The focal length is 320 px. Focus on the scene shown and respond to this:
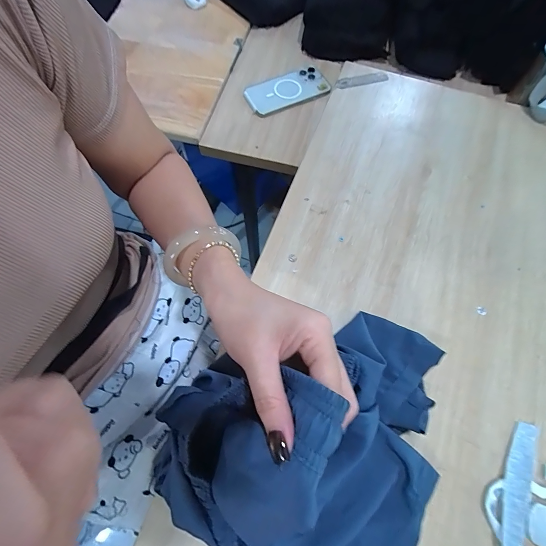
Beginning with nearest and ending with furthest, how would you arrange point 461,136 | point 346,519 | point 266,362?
point 266,362 < point 346,519 < point 461,136

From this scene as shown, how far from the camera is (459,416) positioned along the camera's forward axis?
36.9 centimetres

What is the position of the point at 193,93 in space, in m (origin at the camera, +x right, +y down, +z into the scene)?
(-0.153, -0.344, 0.605)

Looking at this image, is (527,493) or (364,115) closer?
(527,493)

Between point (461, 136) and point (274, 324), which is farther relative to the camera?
point (461, 136)

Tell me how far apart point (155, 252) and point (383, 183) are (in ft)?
1.157

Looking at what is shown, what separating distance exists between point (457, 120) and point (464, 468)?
1.694ft

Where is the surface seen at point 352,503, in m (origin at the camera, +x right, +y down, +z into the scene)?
(0.078, 0.226, 0.309)

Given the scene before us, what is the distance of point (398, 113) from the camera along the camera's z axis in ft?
1.822

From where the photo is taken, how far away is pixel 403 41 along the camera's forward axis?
0.644 m

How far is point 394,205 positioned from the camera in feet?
1.557

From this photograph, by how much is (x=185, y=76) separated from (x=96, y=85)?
0.478 metres

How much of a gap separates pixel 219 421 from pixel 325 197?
345mm

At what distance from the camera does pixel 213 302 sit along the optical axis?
0.727ft

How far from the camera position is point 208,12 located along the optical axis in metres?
0.715

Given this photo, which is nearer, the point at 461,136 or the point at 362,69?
the point at 461,136

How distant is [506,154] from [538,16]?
275mm

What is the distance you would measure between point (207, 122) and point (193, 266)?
16.61 inches

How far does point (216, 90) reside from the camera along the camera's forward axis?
2.000 feet

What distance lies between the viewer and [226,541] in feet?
0.844

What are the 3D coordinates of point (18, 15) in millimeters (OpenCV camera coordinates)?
(-135, -137, 167)

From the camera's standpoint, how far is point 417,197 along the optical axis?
481 mm

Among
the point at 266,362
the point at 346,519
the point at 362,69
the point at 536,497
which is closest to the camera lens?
the point at 266,362
